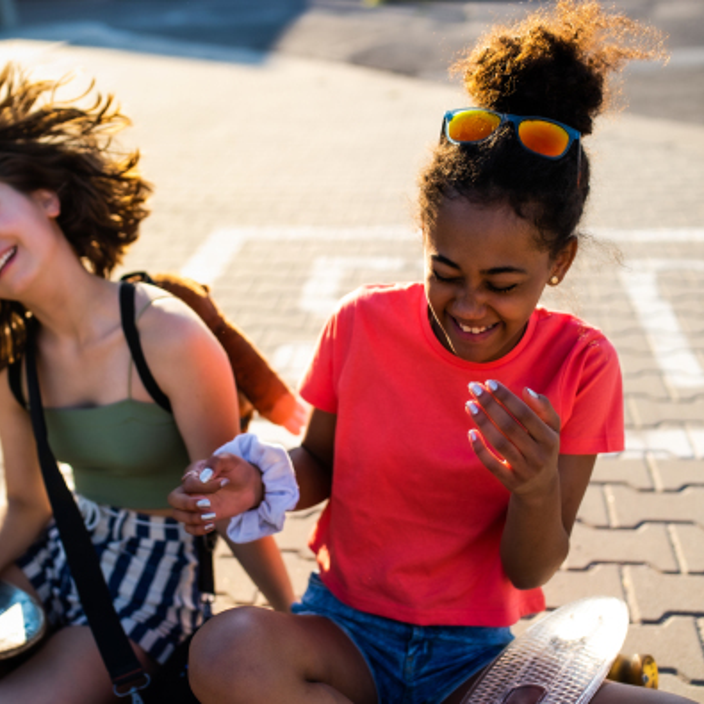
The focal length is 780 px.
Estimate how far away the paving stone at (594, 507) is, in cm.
281.2
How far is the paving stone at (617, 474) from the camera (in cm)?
298.2
